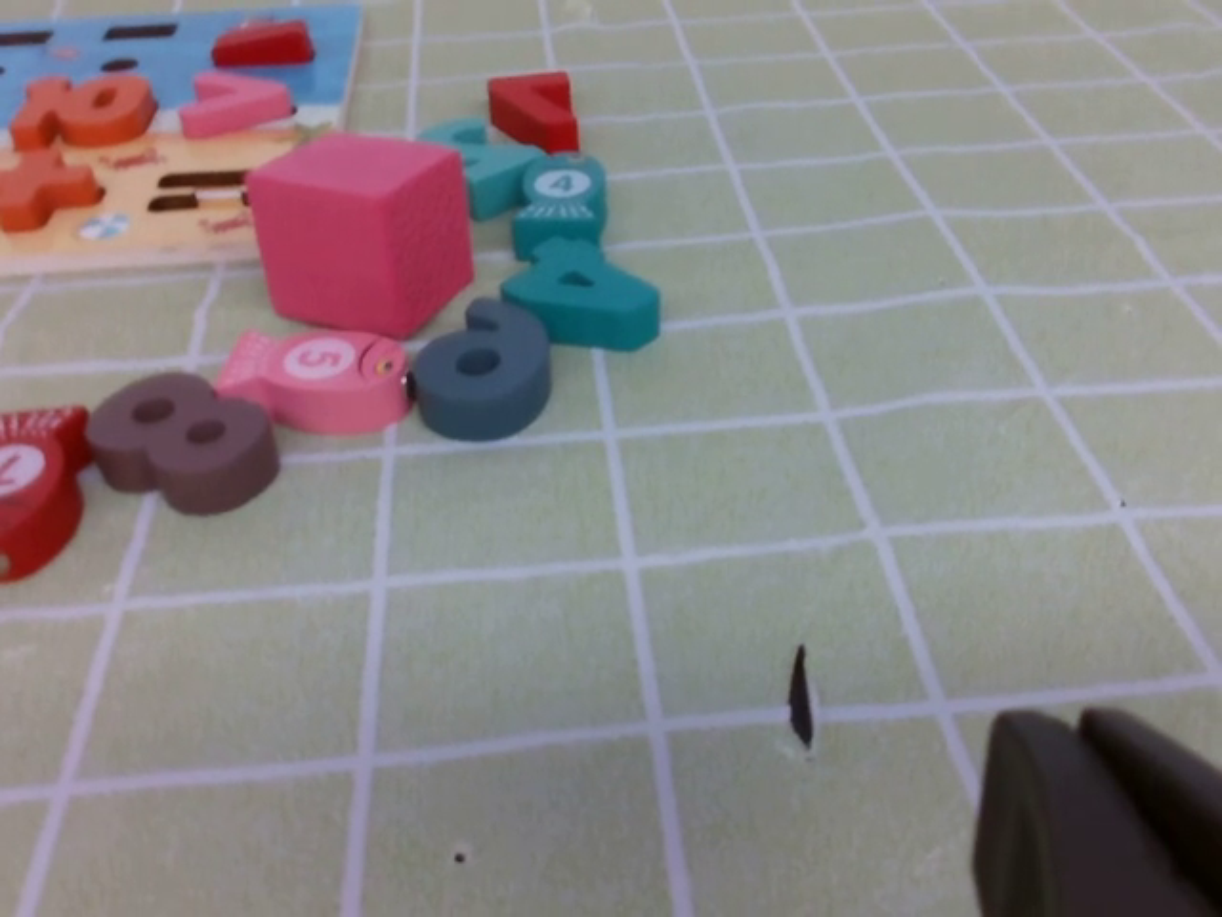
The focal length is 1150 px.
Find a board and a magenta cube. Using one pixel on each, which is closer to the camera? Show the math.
Board: at (325, 37), depth ≈ 43.3 cm
Magenta cube: at (361, 232), depth ≈ 26.9 cm
Comparison: 26.9 < 43.3
Closer to the camera: magenta cube
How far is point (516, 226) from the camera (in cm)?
31.1
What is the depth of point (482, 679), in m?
0.212
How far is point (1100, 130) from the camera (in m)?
0.375
